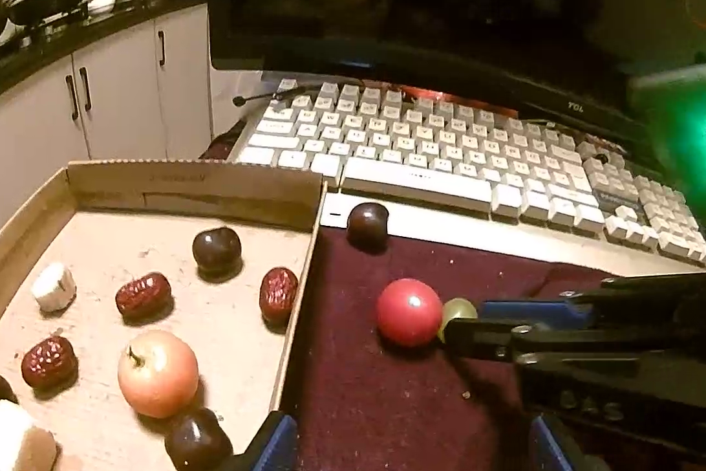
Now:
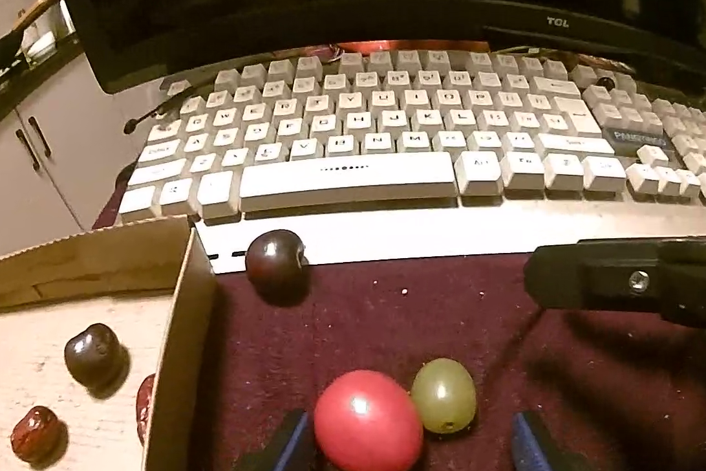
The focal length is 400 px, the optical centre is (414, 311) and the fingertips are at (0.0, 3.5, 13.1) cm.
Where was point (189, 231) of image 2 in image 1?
[322, 185]
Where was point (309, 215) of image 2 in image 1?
[388, 201]
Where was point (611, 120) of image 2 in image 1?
[600, 185]
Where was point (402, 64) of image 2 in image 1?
[461, 115]
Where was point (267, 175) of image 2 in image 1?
[365, 167]
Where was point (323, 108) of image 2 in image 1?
[405, 132]
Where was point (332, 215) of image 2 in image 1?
[404, 205]
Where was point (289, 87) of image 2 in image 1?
[379, 110]
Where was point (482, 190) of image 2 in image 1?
[507, 212]
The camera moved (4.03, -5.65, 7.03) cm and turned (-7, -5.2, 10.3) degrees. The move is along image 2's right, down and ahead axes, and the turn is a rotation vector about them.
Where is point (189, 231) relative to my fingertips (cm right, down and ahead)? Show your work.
In image 1: (322, 185)
Lens distortion: too large to triangulate
Depth by eye: about 13.3 cm
Right of the camera: about -8.5 cm
Down from the camera: about -3.0 cm
Offset = (right, down, depth) - fingertips = (-8.5, -3.0, 13.3) - (0.0, 3.5, 13.1) = (-8.5, -6.5, 0.2) cm
Between the fingers? no
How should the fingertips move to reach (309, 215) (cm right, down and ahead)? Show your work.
In image 1: (388, 201)
Lens distortion: small
Corrected for the turn = (388, 201) rotated by (7, 5.2, -10.3) degrees = (399, 151)
Shift in x = 399 - 309 = 90 px
Pixels from centre = 399 - 414 = -15 px
Depth = (focal length * move right - pixels from centre * move ahead) / shift = (400 * 4.03 - (-15) * 7.03) / 90 = (1612 - (-105.45)) / 90 = 1717.45 / 90 = 19.1 cm
Right of the camera: about -5.2 cm
Down from the camera: about -4.8 cm
Offset = (right, down, depth) - fingertips = (-5.2, -4.8, 19.1) - (0.0, 3.5, 13.1) = (-5.2, -8.3, 6.0) cm
Between the fingers? no
